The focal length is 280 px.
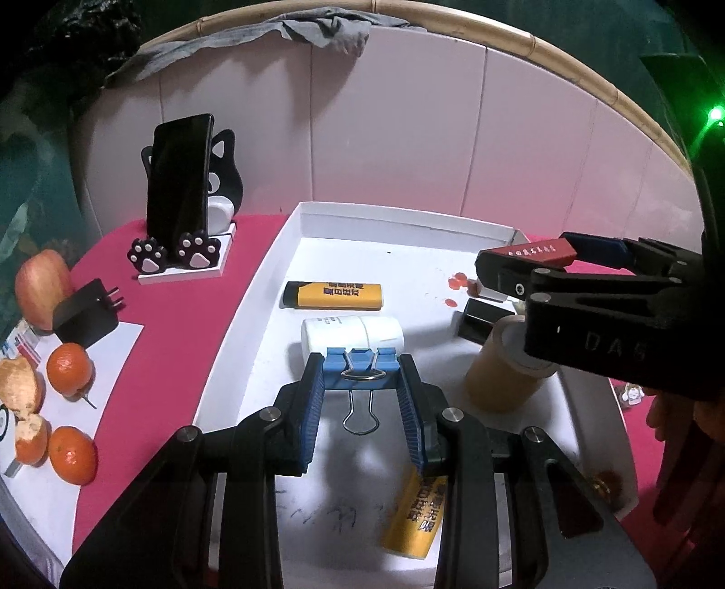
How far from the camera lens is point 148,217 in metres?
0.217

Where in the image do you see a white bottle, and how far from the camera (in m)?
(352,333), 0.158 m

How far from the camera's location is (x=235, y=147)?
0.271 meters

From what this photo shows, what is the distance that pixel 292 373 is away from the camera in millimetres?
174

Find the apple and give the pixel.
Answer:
(41, 286)

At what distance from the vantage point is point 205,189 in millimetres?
229

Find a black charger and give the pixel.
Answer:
(88, 313)

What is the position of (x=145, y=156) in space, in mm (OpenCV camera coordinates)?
(-235, -155, 211)

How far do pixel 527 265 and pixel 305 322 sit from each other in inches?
4.77

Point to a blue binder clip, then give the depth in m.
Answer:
(360, 369), 0.109 m

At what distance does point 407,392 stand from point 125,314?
0.841 ft

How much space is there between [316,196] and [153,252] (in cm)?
19.9

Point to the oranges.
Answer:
(70, 369)

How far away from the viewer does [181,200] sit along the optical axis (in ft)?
0.730

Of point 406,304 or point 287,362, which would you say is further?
point 406,304

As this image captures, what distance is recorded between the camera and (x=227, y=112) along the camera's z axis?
0.242 meters

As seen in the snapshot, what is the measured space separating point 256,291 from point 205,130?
18.7 cm

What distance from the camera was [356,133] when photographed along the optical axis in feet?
0.899

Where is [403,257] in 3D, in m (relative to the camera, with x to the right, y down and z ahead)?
(0.045, -0.040, 0.279)

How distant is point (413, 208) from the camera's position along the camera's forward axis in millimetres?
336

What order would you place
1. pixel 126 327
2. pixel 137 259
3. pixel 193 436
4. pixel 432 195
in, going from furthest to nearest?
pixel 432 195 → pixel 137 259 → pixel 126 327 → pixel 193 436

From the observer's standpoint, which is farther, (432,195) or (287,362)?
(432,195)
